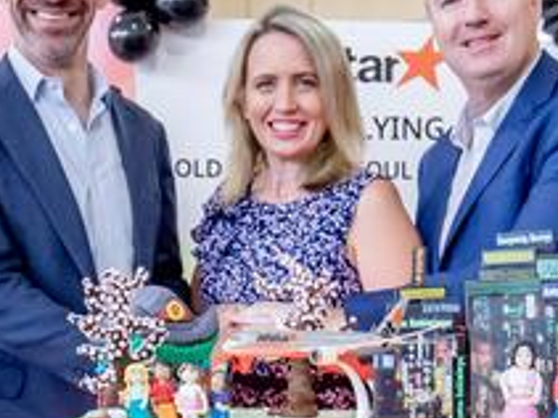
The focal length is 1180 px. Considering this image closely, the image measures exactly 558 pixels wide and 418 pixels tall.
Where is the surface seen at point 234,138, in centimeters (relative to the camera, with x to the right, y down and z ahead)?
(-8, -12, 217)

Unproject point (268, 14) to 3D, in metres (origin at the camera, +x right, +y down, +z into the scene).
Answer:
(-0.02, -0.35, 2.18)

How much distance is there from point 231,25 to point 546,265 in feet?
7.29

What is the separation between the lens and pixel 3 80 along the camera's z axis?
2105 millimetres

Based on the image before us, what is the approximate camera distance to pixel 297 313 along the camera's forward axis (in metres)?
1.57

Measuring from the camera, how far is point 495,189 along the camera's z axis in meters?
1.90

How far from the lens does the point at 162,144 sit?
2.30 meters

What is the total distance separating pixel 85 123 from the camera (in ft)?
7.20

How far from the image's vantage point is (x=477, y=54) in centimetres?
200

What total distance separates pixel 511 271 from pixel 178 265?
968mm

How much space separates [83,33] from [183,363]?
33.2 inches

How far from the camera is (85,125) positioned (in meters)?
2.19

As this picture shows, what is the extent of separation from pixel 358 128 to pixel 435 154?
0.15 metres

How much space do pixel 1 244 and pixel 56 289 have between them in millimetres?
122

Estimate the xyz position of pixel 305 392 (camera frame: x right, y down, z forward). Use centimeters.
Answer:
(3, 24, 151)

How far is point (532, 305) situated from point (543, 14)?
1250mm

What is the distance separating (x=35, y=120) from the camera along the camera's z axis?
81.9 inches

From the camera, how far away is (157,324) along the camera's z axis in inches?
60.4
